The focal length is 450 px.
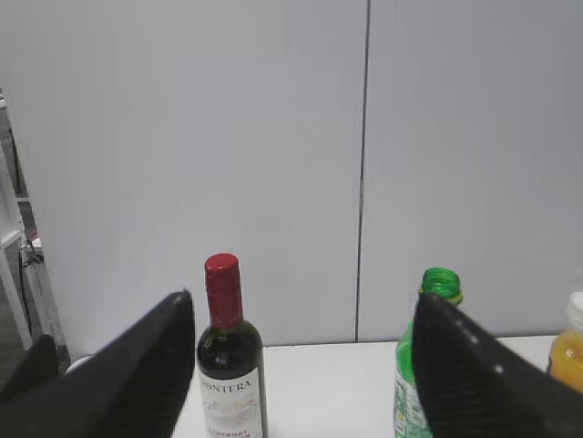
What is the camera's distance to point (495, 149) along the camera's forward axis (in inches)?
21.49

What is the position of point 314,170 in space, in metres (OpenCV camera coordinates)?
(0.025, -0.044, 0.545)

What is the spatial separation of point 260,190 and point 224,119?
0.314ft

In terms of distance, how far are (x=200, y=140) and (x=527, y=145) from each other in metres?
0.393

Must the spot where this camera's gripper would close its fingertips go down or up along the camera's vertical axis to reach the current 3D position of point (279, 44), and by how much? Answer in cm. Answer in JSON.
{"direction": "up", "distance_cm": 20.9}

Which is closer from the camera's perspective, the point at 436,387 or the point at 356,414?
the point at 436,387

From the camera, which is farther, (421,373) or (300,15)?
(300,15)

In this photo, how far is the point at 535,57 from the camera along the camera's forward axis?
0.507m

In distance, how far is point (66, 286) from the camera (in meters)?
0.584

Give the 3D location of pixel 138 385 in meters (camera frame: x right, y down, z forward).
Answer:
(-0.029, 0.033, 0.084)

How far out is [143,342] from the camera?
90 millimetres

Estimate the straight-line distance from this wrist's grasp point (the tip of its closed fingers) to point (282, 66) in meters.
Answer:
0.422

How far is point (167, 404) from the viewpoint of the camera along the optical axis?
0.100 metres

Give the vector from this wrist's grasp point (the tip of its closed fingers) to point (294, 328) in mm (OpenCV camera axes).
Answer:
(-1, 140, 511)

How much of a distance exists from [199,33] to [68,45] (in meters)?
0.139

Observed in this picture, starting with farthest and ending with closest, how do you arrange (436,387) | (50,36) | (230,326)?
(50,36), (230,326), (436,387)

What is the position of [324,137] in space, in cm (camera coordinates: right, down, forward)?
(3.6, -8.2, 53.0)

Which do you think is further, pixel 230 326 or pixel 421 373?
pixel 230 326

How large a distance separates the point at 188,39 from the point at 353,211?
0.278 meters

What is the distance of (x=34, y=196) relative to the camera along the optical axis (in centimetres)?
54.1

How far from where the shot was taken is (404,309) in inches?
24.74

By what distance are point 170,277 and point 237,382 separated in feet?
0.800

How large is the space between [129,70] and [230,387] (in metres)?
0.344

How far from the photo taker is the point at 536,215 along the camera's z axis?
1.915ft

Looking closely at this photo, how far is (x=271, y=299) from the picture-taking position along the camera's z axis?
0.611m

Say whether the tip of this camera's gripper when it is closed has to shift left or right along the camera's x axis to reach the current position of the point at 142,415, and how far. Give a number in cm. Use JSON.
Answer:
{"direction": "left", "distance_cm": 3.1}

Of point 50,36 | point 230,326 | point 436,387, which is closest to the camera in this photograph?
point 436,387
